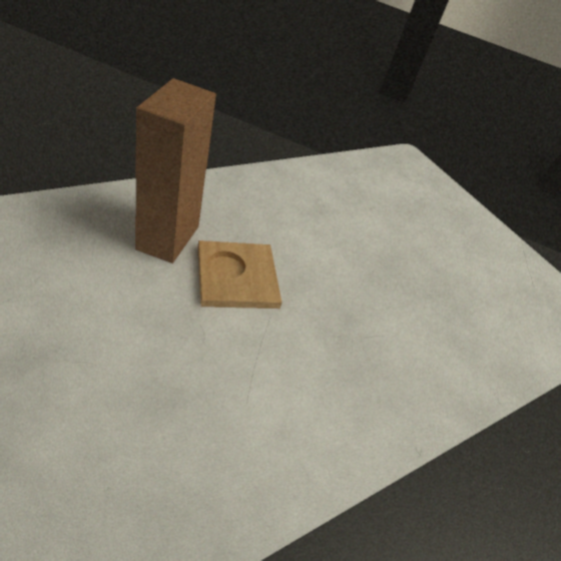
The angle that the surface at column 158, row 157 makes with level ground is 90 degrees.
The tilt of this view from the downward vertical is 46 degrees.
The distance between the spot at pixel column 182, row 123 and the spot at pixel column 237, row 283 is 128 mm.
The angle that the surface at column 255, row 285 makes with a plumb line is 90 degrees.
